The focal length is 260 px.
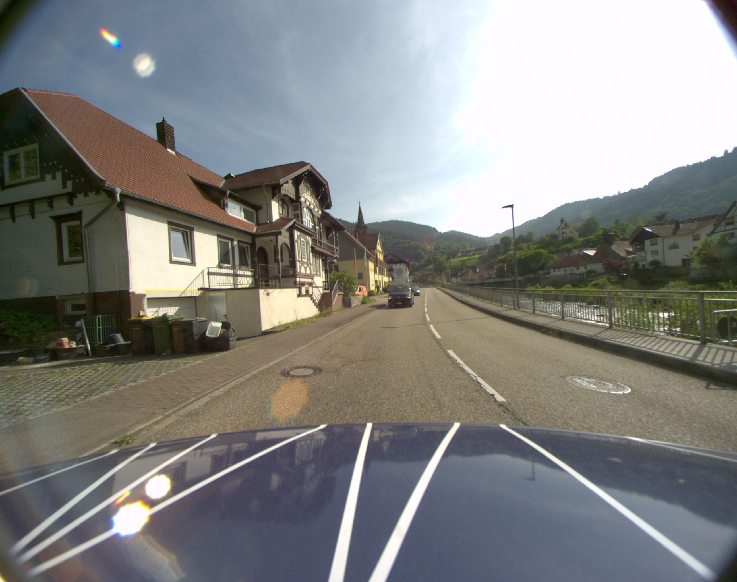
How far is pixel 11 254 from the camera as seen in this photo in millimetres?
8899

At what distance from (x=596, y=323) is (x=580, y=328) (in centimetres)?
61

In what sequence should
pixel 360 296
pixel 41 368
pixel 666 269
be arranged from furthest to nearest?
pixel 666 269, pixel 360 296, pixel 41 368

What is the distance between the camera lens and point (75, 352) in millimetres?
7199

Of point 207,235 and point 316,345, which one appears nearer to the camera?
point 316,345

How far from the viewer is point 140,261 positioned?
841 centimetres

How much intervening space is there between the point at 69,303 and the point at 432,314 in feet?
53.7

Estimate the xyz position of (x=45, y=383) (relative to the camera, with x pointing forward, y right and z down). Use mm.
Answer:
(5458, -6845, 1882)

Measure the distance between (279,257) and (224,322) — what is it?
455 centimetres

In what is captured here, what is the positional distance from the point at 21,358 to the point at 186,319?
4053mm

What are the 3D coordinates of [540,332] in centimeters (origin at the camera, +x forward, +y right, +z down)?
(968, 640, 146)

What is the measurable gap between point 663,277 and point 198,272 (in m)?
85.3

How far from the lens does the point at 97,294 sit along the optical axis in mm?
8141

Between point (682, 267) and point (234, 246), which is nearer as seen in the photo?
point (234, 246)

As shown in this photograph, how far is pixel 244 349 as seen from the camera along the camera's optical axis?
7.63 m

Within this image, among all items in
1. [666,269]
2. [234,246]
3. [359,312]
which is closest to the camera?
[234,246]

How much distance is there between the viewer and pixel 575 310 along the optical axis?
10004 millimetres

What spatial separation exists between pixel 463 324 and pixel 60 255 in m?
15.5

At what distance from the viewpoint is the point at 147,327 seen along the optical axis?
6.88 m

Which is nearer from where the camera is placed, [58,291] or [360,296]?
[58,291]

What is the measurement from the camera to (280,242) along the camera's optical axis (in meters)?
13.9

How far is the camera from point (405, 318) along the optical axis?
14923mm

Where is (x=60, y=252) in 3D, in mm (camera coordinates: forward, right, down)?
(8424, -10078, -1333)
